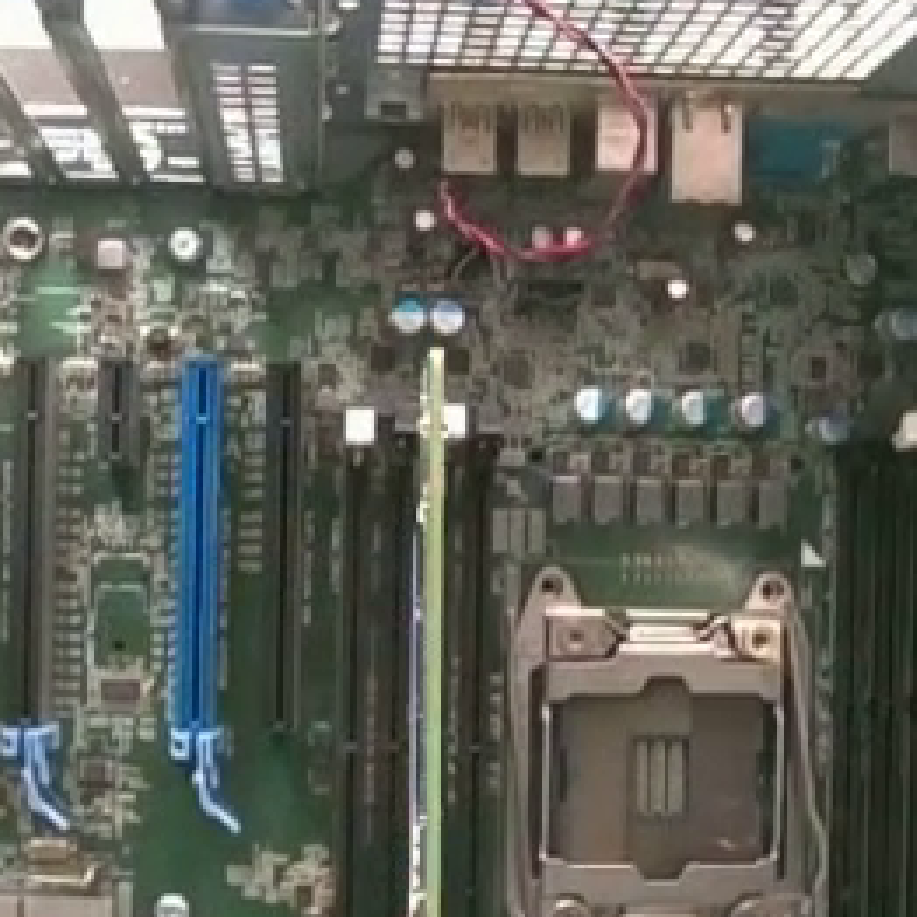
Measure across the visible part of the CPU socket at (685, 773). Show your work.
True size ≈ 7.4 cm
Endpoints: (512, 773), (803, 773)
Size in pixels = 803 - 512 = 291 px
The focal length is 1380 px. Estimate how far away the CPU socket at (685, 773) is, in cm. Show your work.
Distance from the camera = focal length * true size / size in pixels = 1380 * 7.4 / 291 = 35.1 cm
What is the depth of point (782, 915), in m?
0.346
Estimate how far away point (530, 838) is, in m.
0.344
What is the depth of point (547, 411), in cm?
34.7
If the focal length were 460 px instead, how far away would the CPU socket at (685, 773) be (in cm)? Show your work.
Distance from the camera = focal length * true size / size in pixels = 460 * 7.4 / 291 = 11.7 cm
